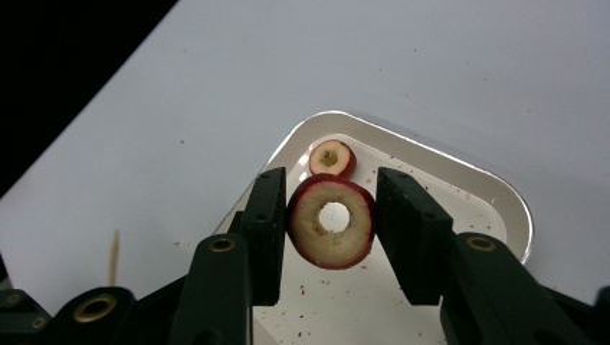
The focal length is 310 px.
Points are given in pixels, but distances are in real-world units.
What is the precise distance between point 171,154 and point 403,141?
214 mm

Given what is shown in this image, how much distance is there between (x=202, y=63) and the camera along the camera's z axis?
0.341 m

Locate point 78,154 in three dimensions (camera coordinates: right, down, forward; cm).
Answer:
(-26.8, -2.1, 36.7)

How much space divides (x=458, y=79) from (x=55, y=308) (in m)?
0.368

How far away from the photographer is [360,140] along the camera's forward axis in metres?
0.209

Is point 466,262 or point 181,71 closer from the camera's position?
point 466,262

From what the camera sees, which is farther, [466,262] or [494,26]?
[494,26]

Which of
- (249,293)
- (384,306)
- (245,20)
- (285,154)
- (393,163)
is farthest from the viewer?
(245,20)

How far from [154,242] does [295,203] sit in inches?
8.44

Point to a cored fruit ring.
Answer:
[317, 239]

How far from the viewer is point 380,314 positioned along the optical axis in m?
0.161

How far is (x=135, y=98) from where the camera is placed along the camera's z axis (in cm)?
36.7

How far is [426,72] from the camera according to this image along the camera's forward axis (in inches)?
8.53

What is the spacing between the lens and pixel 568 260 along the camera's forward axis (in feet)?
0.466

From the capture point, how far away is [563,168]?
158 mm

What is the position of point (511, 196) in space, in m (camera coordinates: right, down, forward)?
(0.098, 0.011, 0.147)

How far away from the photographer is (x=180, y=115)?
0.315 m

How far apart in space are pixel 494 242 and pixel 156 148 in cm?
30.7
